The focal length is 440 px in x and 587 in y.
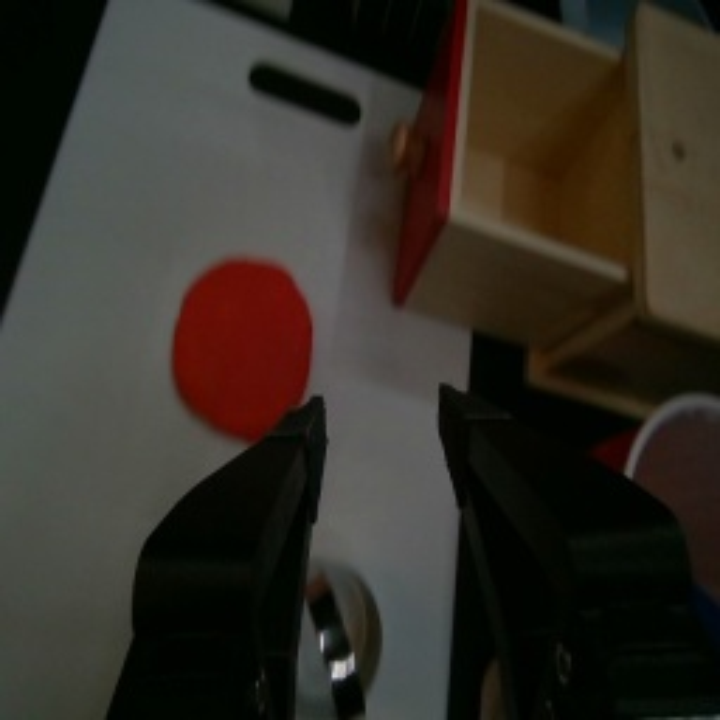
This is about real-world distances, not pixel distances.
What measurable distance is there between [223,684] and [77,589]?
0.208 metres

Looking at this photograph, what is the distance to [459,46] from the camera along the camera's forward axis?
23.9cm

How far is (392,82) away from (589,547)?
0.329 m

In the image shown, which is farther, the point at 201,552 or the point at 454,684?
the point at 454,684

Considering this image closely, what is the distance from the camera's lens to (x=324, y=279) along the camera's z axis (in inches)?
11.53

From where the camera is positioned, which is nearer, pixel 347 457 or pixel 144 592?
pixel 144 592

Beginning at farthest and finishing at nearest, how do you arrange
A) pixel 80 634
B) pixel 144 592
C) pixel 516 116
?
pixel 516 116
pixel 80 634
pixel 144 592

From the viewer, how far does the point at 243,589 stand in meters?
0.070

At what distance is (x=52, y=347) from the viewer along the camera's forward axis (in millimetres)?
247

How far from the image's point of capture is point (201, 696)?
65mm

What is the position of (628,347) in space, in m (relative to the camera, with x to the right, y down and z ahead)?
(0.153, -0.005, 0.248)

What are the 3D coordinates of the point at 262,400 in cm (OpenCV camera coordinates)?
(-5.7, 1.8, 25.9)

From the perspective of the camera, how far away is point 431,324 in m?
0.302

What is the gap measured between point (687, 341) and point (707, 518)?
0.076 metres

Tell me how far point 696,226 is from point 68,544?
0.352 metres

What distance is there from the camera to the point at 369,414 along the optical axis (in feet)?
0.913

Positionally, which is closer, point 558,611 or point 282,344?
point 558,611

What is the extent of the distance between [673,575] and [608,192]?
24.1 centimetres

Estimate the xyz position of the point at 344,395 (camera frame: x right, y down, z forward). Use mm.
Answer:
(-10, 16, 278)

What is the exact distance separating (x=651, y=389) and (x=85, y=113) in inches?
15.61

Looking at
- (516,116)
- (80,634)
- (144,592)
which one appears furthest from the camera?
(516,116)

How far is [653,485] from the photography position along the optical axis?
256 millimetres

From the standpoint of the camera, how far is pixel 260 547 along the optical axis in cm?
7.4
